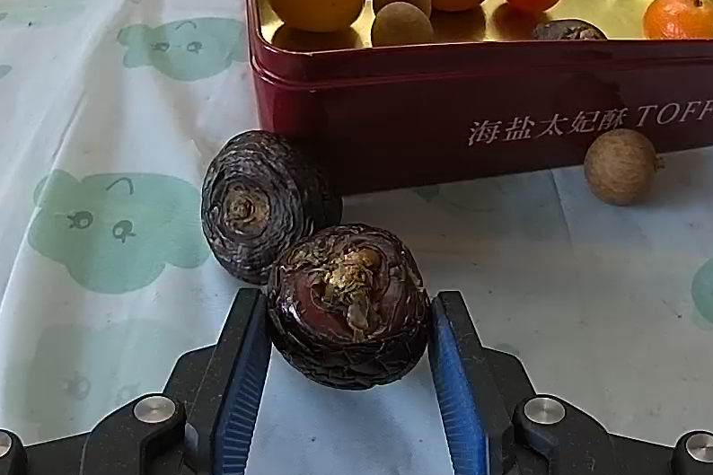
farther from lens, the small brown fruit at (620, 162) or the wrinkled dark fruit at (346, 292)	The small brown fruit.
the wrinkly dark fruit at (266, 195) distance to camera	13 cm.
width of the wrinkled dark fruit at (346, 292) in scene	3 cm.
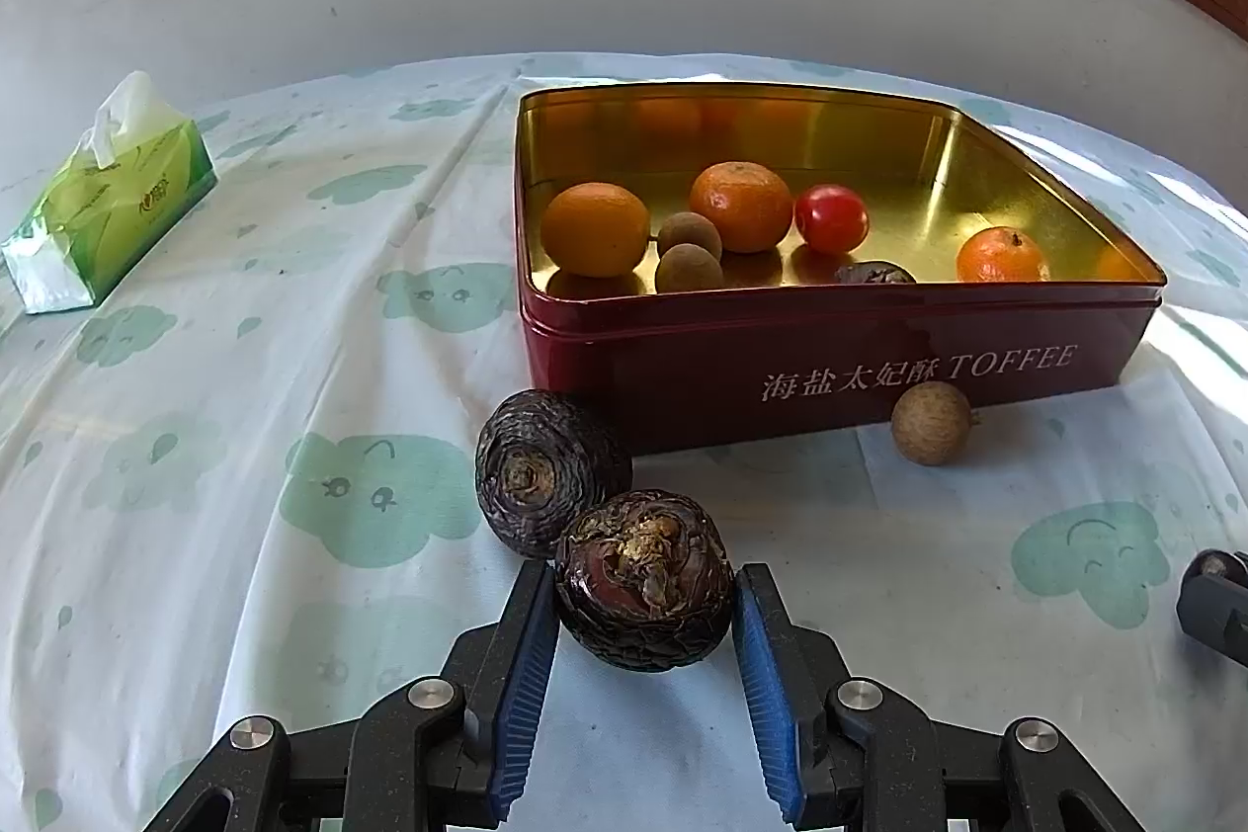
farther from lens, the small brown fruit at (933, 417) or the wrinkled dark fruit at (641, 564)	The small brown fruit.
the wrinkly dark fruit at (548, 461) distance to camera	13 cm.
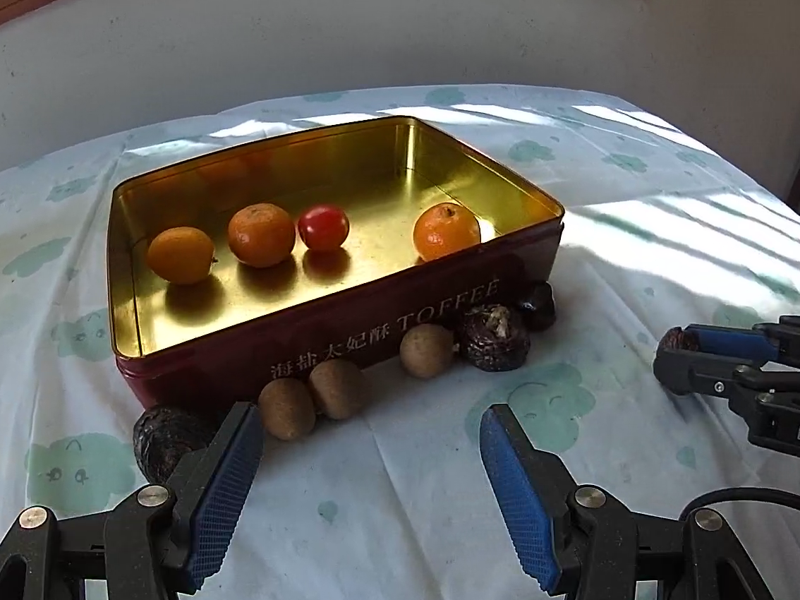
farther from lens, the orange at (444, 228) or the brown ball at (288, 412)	The orange.
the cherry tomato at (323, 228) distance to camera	26 cm.
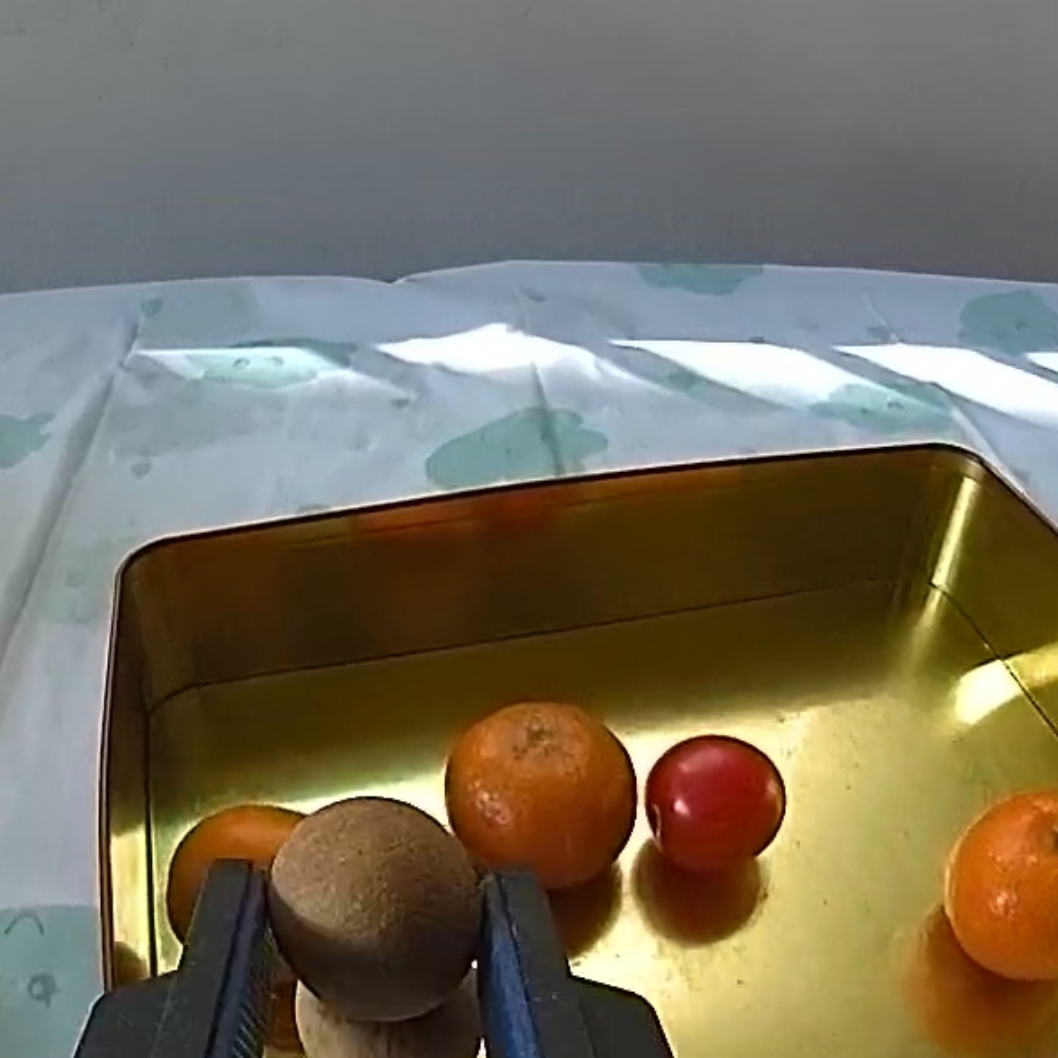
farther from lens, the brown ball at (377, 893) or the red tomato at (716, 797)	The red tomato.
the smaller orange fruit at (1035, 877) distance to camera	19 cm.
